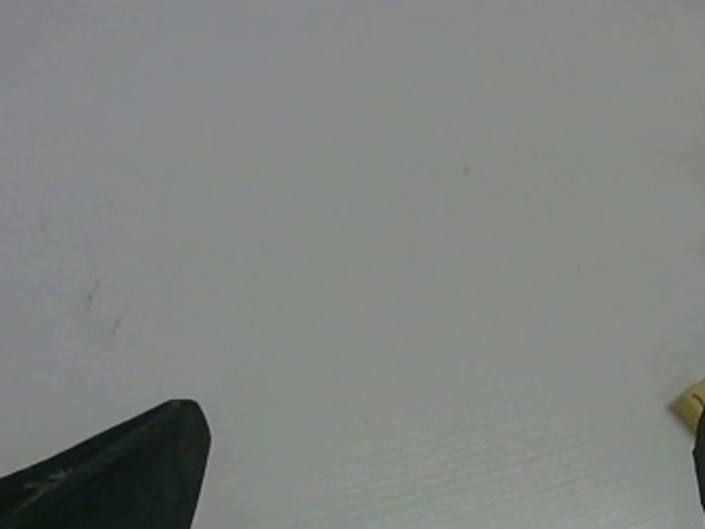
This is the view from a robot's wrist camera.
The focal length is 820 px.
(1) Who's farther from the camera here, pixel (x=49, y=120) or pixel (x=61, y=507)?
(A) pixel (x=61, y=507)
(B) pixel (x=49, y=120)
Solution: B
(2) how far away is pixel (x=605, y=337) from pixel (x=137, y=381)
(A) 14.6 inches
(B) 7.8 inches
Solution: B
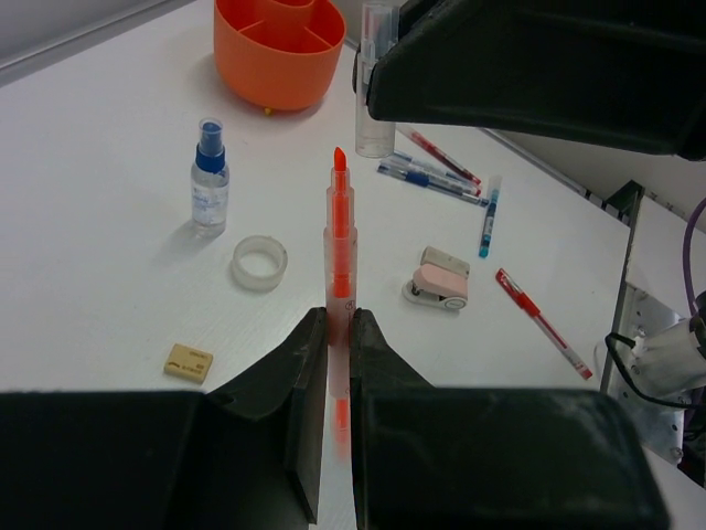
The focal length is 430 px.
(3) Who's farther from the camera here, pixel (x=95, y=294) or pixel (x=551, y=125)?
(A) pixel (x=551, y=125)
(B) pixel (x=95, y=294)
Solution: B
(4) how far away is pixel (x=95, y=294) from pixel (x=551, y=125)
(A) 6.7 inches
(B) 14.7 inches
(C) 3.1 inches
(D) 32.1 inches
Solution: B
